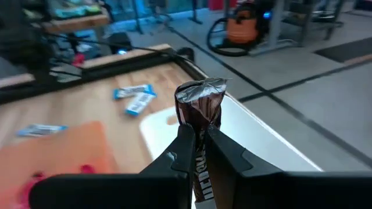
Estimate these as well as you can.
distance the surface at 190,119 to the surface at 294,42:
3.35 m.
the dark brown candy @ 201,113 depth value:
0.10 m.
the surface at 332,89 range from camera:
1.90 m.
deeper object, the surface at 50,28 vs the surface at 274,56:
The surface at 274,56.
depth at the surface at 230,45:
2.87 m.
more distant: the surface at 294,42 or the surface at 318,80:
The surface at 294,42.
depth to the surface at 190,119:
0.10 m.
